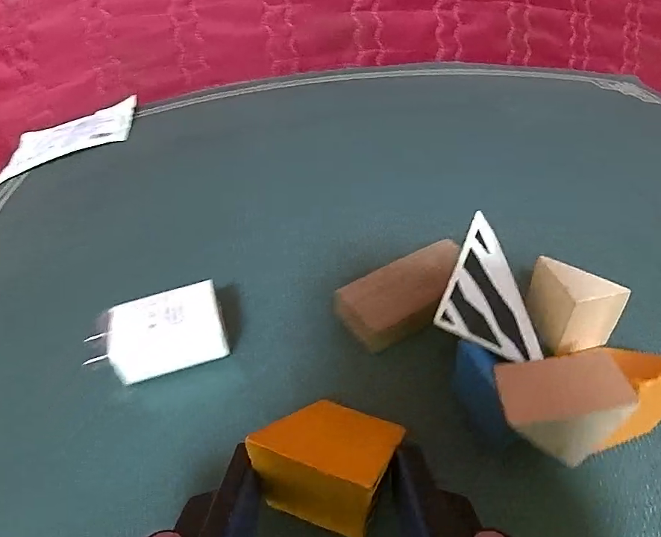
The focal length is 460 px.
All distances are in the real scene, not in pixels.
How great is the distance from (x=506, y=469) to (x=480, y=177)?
0.19 meters

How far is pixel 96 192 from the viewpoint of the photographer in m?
0.31

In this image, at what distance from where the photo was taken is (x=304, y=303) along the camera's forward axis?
0.642 ft

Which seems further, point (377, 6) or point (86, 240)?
point (377, 6)

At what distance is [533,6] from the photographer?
1.593ft

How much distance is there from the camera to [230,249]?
231 millimetres

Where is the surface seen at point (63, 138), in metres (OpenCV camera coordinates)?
(-0.273, -0.144, 0.407)

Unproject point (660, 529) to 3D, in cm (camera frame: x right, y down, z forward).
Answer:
(10.8, 7.9, 10.2)

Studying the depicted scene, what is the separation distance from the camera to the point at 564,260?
0.21 meters

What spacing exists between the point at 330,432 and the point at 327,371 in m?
0.06

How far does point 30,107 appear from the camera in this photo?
453mm

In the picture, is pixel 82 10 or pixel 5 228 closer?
pixel 5 228

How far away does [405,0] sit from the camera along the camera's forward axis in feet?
1.55

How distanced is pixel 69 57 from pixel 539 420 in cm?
56.7

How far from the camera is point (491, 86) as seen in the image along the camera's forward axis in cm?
41.9

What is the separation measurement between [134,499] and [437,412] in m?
0.11

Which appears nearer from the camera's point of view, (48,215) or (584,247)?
(584,247)

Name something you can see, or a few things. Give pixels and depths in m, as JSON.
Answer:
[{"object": "teal mat", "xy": [330, 200], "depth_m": 0.260}, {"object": "orange block", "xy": [330, 487], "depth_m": 0.091}, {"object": "green counter", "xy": [255, 185], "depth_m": 0.282}, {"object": "white charger", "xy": [169, 330], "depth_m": 0.161}]
